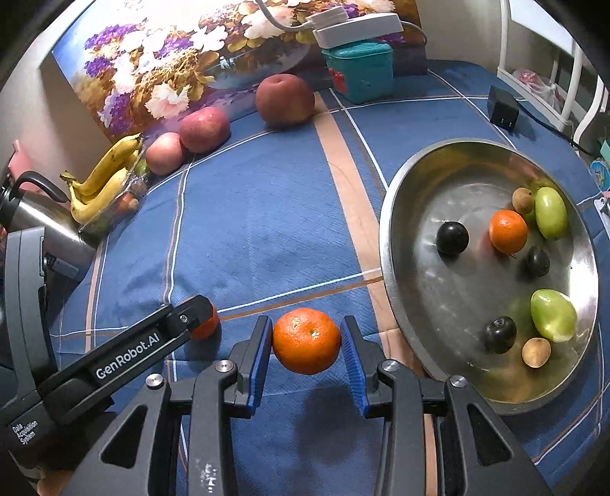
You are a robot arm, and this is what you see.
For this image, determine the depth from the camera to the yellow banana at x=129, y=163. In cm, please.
Roughly 28.6 cm from the viewpoint.
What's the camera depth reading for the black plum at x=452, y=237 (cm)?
I'd say 14.7 cm.
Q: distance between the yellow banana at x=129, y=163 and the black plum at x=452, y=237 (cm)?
They're about 45.1 cm apart.
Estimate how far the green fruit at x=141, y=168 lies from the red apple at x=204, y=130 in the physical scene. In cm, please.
Around 14.0 cm.
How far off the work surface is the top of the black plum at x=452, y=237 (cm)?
Its top is 2.3 cm up.
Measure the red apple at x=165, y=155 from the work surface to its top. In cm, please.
It stands 5.4 cm high.
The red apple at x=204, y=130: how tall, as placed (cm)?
Its top is 5.4 cm up.
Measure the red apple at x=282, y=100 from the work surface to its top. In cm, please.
I'd say 6.3 cm.
